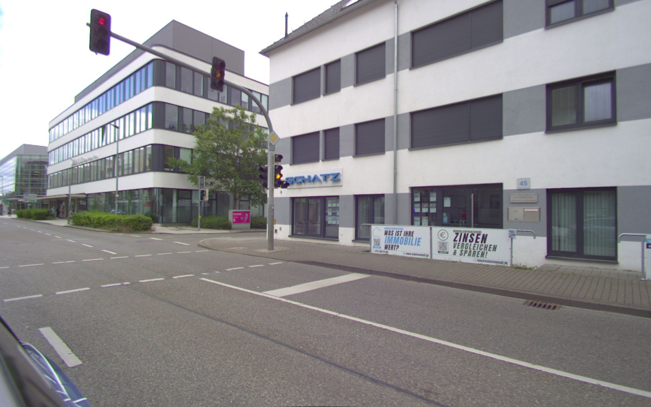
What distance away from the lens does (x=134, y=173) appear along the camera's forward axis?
32.5m

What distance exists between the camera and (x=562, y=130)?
31.5 ft

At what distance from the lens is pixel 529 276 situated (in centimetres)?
795

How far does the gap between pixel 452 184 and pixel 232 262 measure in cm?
747

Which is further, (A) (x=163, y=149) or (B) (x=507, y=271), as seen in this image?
(A) (x=163, y=149)

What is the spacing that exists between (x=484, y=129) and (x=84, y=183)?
4808 centimetres

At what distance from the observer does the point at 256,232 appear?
31.3 m

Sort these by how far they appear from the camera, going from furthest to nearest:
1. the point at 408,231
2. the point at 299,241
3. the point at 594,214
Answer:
the point at 299,241
the point at 408,231
the point at 594,214

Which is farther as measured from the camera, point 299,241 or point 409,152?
point 299,241

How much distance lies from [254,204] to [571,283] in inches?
1018

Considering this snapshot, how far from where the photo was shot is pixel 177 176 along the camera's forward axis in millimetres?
30670

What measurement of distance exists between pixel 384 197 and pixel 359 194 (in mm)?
1116

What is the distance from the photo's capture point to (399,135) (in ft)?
39.1

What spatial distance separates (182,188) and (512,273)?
2877cm

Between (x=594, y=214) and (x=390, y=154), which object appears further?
(x=390, y=154)

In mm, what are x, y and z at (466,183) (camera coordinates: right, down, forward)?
(4450, -544, 10296)

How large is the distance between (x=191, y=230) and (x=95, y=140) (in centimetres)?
2005

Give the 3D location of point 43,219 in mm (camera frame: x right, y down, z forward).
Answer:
(-35002, 2152, 42701)

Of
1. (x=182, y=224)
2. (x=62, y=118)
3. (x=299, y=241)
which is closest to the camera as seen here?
(x=299, y=241)

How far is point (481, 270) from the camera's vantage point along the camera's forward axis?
8.81 metres

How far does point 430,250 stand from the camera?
968 centimetres

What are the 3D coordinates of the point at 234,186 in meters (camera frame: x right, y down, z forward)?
(-7.23, -1.27, 28.40)

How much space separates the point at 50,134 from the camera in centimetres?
5748
